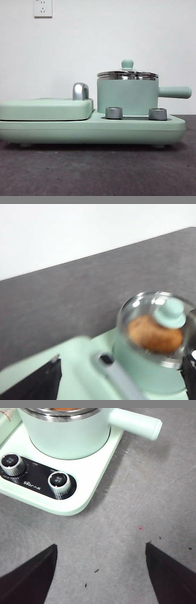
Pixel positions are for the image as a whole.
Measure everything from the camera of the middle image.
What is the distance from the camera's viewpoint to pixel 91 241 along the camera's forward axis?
2.478 feet

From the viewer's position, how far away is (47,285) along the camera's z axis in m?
0.668

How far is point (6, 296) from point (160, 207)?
0.563 metres

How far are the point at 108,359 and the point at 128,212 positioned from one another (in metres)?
0.542

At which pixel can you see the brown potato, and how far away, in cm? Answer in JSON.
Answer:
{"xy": [154, 334], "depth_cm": 39.4}

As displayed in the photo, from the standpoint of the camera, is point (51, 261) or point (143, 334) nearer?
point (143, 334)

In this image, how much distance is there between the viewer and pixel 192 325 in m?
0.447

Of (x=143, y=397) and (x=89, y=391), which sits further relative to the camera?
(x=89, y=391)

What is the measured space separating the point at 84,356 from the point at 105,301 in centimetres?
24.7

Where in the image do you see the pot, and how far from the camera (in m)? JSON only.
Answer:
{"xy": [142, 365], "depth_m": 0.371}

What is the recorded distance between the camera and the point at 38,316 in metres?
0.585

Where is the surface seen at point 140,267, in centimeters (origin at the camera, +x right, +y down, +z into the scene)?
(13.1, -10.6, 76.0)

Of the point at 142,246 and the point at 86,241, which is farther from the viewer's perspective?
the point at 142,246

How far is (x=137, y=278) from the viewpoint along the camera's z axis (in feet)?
2.368

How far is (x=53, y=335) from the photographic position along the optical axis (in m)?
0.548

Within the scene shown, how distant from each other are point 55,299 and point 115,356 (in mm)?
262

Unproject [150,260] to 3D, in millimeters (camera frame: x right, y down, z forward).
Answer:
(168, -134, 796)

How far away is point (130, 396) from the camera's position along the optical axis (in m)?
0.328

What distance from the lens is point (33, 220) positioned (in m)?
0.617
